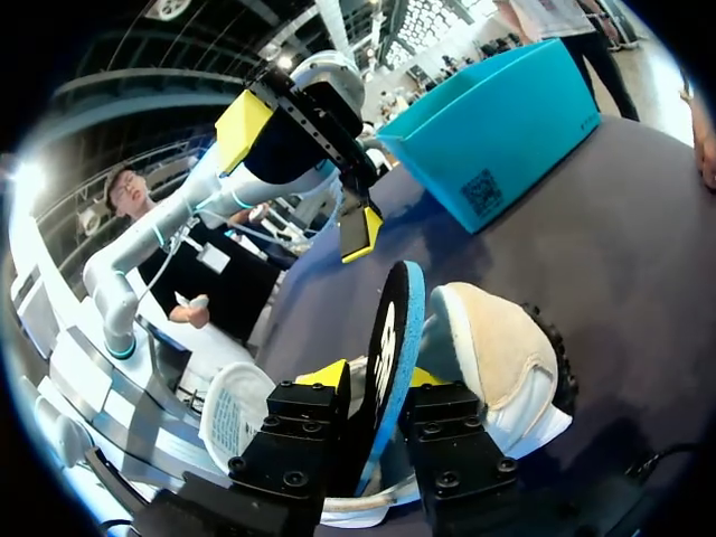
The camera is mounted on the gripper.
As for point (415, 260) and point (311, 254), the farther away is point (311, 254).
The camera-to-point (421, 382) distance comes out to 0.089 metres.
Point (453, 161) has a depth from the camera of 0.213 metres.
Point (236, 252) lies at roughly 0.844 metres from the camera.
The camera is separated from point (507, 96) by 0.167 metres.
